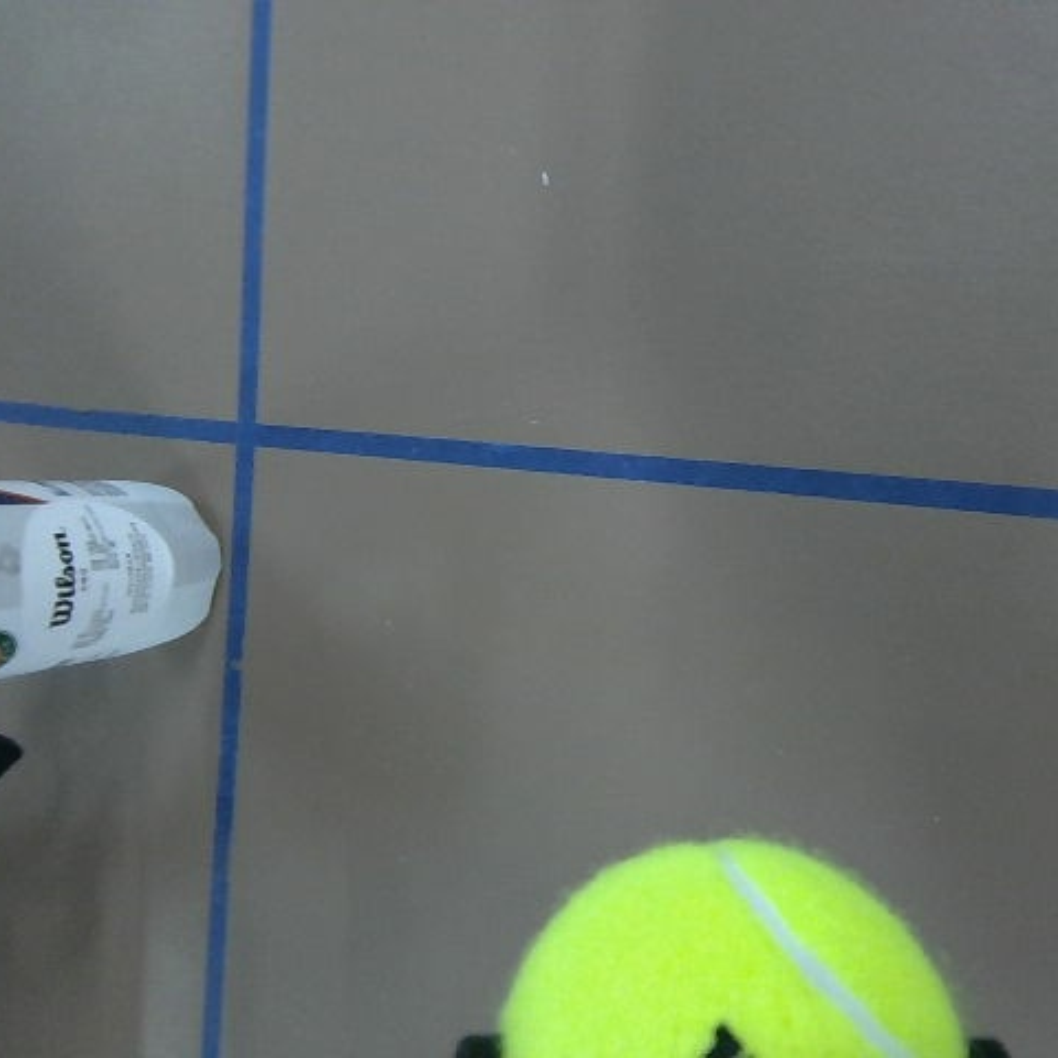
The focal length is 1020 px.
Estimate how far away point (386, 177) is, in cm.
42.2
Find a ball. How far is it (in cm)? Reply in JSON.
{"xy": [717, 948], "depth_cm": 12.8}
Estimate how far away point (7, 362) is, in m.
0.494
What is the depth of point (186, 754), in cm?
46.8
